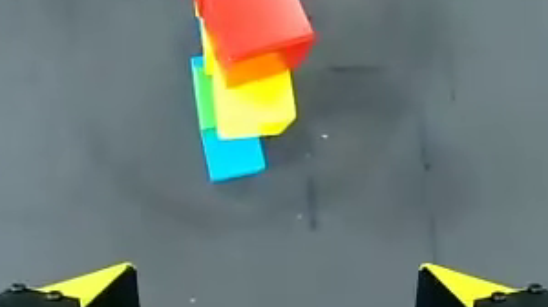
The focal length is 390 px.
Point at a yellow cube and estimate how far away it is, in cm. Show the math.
Location: (256, 106)
Opposite edges: (214, 102), (295, 102)
Size in pixels = 295 - 214 = 81 px
True size ≈ 3.1 cm
Depth = focal length * true size / size in pixels = 390 * 3.1 / 81 = 14.9 cm
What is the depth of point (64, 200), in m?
0.208
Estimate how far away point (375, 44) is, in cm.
26.2
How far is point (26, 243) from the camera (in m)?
0.197
